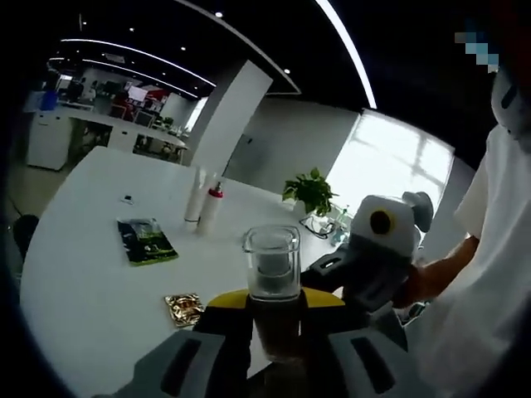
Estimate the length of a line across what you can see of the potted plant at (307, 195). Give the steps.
Physical span ≈ 35.4 cm
Edge pixels: (296, 176), (320, 216)
Span in the image = √((320 − 296)² + (216 − 176)²) = 47 px
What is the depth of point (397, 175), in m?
2.04
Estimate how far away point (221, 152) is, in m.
2.84
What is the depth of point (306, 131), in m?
2.92
